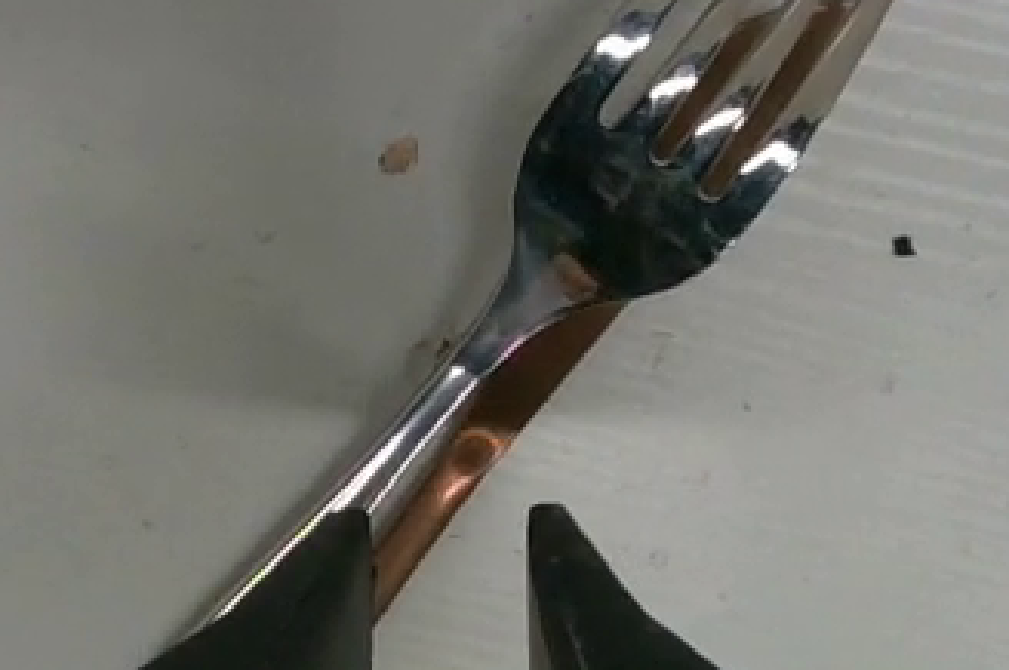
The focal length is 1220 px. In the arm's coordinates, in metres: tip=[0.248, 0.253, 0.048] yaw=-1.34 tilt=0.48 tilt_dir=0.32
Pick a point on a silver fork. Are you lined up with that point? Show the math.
Silver fork: at (626, 204)
Where the gripper would land: (461, 453)
Offset right in the picture ≈ 0.020 m
Offset up in the picture ≈ 0.038 m
Picture right, in the arm's axes = (cos(yaw), sin(yaw)) = (cos(-1.34), sin(-1.34)) = (0.229, -0.973)
Picture up, in the arm's axes = (-sin(yaw), cos(yaw)) = (0.973, 0.229)
Move = offset right * picture right + offset up * picture up = 0.020 * (0.229, -0.973) + 0.038 * (0.973, 0.229) = (0.042, -0.011) m
Goal = tip + move = (0.248, 0.253) + (0.042, -0.011) = (0.290, 0.242) m
Distance to move = sqrt(0.042^2 + (-0.011)^2) = 0.043 m
Lined up (within 0.02 m)? 0.043 >= 0.02, so no
